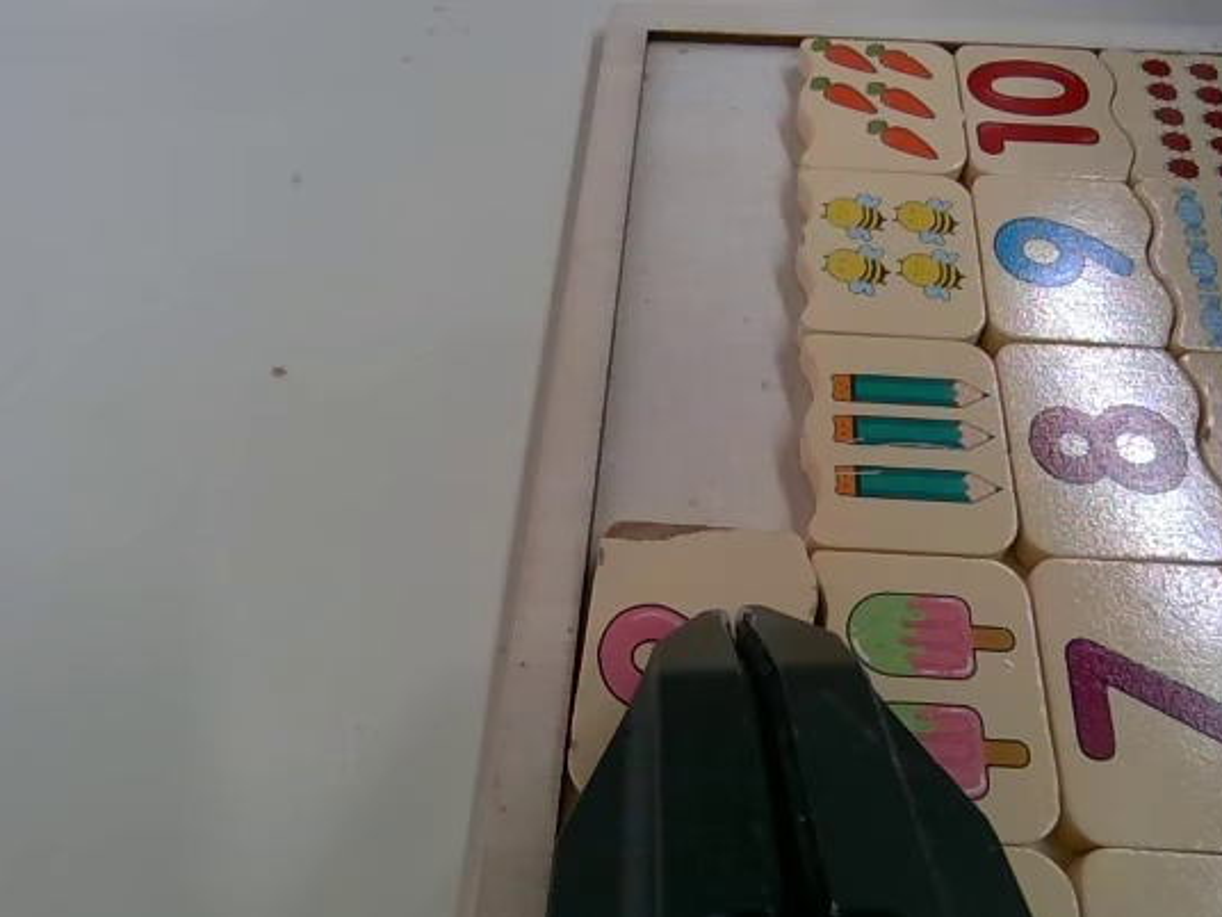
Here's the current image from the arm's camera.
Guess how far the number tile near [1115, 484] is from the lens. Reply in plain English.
4.6 inches or so.

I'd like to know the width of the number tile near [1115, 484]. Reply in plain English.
My estimate is 1.0 inches.

